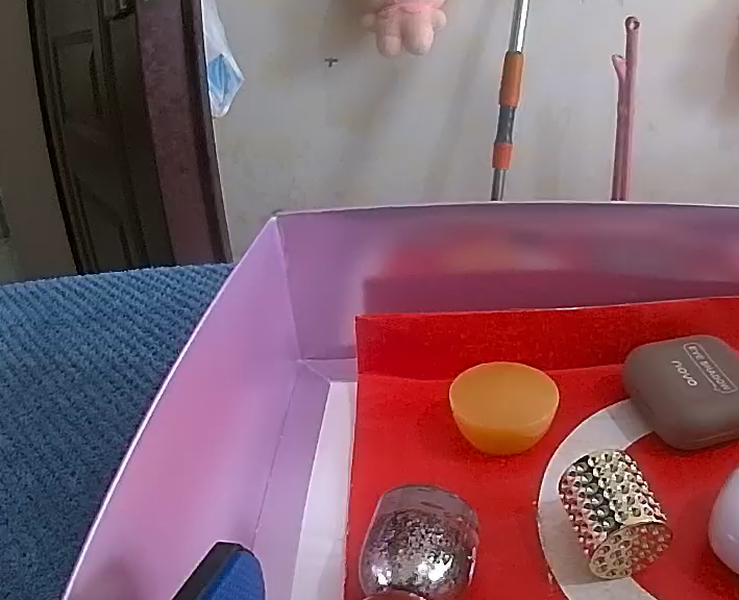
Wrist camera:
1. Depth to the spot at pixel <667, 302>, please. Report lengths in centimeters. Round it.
~24 cm
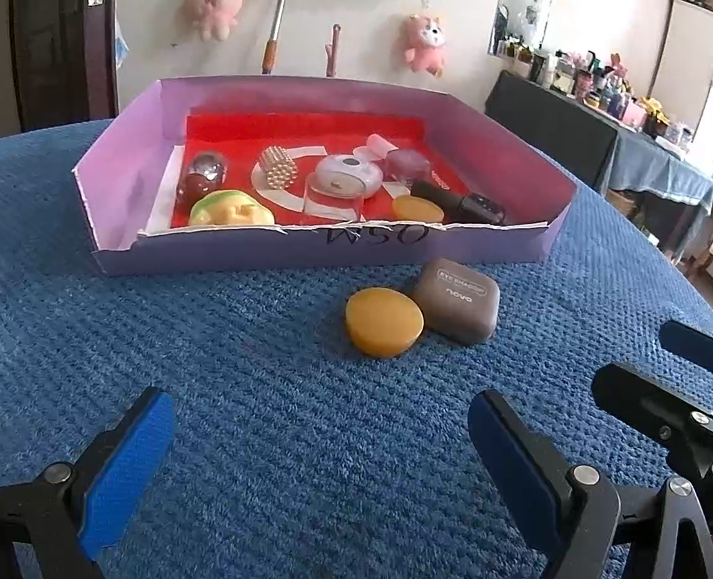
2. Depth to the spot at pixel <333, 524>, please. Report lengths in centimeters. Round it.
~12 cm
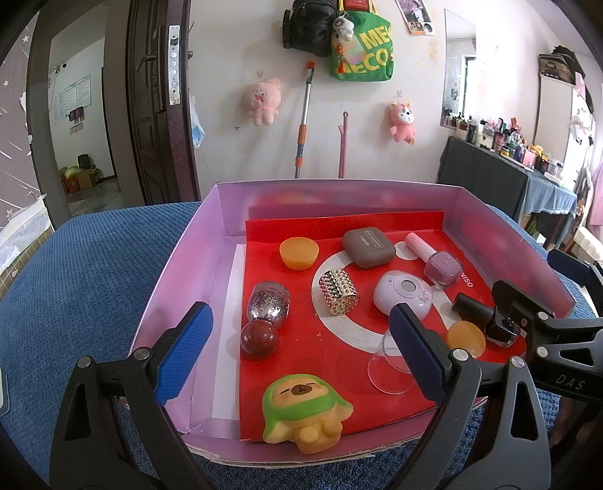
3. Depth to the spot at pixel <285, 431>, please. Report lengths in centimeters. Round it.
~8 cm
